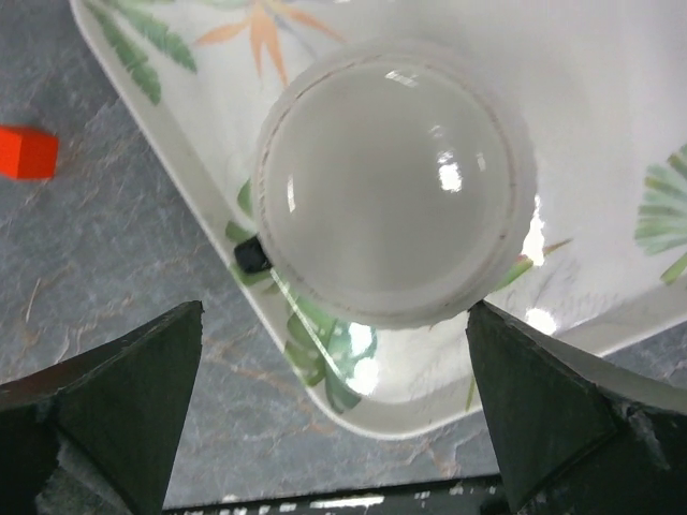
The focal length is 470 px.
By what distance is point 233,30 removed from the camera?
23.0cm

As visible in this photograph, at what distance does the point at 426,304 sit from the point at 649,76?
0.146 m

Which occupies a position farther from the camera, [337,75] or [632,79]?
[632,79]

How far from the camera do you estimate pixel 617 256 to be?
20.8 centimetres

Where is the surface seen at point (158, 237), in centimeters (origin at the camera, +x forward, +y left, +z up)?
(26.9, 10.8, 1.2)

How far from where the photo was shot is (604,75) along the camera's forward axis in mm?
195

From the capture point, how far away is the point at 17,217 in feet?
0.953

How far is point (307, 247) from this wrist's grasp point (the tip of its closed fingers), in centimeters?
2.4

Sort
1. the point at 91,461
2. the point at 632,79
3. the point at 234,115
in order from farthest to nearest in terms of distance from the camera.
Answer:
the point at 234,115
the point at 632,79
the point at 91,461

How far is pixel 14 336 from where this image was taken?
1.019ft

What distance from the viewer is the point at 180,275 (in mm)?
270

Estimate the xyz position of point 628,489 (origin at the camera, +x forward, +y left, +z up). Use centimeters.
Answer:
(6.8, -4.2, -3.4)

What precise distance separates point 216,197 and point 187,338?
130 millimetres

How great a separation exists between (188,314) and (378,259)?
0.057 meters

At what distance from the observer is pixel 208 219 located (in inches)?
9.44

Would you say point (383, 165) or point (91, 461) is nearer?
point (91, 461)

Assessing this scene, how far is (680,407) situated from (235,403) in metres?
0.251

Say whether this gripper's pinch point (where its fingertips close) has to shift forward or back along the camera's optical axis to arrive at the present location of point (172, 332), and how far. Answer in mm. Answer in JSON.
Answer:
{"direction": "back", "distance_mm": 29}

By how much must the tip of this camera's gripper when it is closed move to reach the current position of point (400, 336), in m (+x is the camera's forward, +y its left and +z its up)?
(0.091, -0.033, -0.024)

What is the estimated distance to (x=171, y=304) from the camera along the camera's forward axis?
276 millimetres

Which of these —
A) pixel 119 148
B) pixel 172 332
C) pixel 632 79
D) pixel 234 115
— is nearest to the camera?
pixel 172 332

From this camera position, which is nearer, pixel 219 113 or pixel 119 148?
pixel 219 113

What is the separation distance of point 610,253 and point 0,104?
347 millimetres

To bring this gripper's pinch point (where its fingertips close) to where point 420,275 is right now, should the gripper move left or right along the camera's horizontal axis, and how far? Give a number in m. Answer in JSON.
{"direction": "right", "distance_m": 0.025}

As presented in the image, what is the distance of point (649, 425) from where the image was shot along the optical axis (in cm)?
6.2

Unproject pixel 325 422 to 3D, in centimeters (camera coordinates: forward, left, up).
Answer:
(26.7, 1.0, -9.5)

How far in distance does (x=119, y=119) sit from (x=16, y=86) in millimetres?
73
